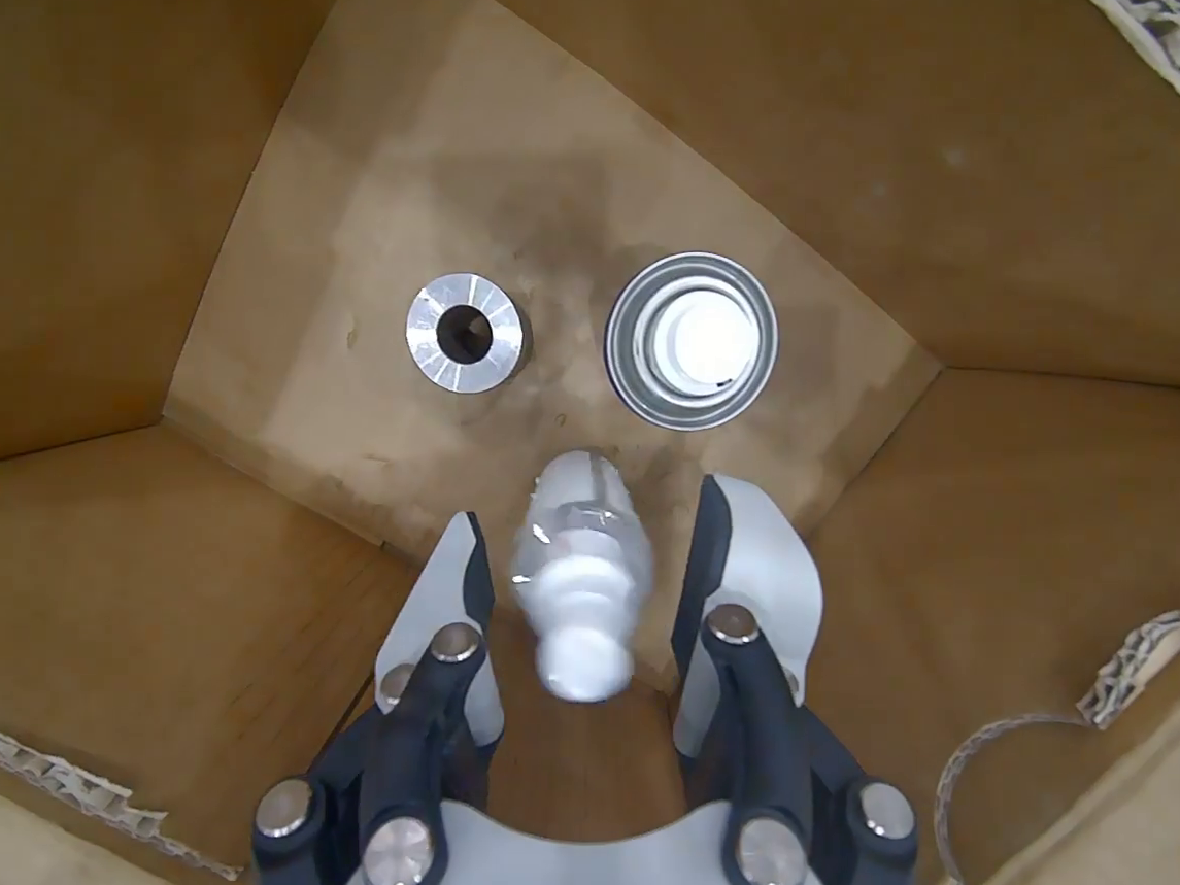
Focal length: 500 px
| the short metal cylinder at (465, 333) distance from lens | 18.4 cm |
